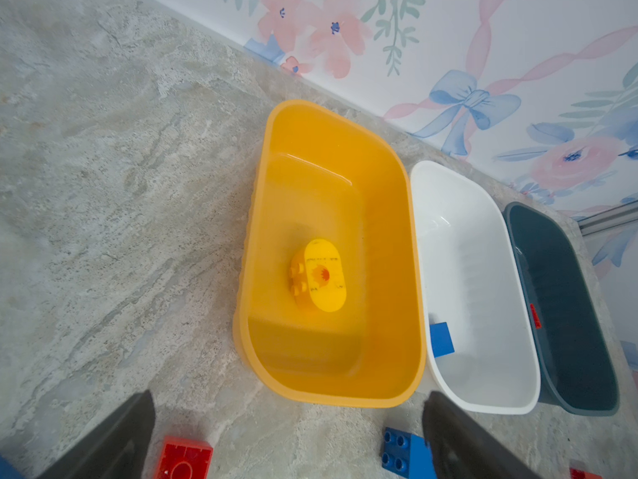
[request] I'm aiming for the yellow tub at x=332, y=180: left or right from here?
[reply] Right
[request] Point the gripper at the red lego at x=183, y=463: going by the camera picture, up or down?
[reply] Down
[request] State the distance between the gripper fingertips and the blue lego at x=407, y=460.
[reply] 0.213 metres
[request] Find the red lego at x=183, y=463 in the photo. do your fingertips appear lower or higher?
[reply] Higher
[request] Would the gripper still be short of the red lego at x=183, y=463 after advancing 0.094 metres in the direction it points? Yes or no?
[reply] No
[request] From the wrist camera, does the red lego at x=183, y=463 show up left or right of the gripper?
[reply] Left
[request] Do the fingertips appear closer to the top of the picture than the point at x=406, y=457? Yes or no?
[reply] Yes
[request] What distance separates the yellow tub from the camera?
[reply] 0.337 metres
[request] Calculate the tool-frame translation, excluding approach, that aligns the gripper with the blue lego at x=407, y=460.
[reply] Right by 0.104 metres / down by 0.171 metres
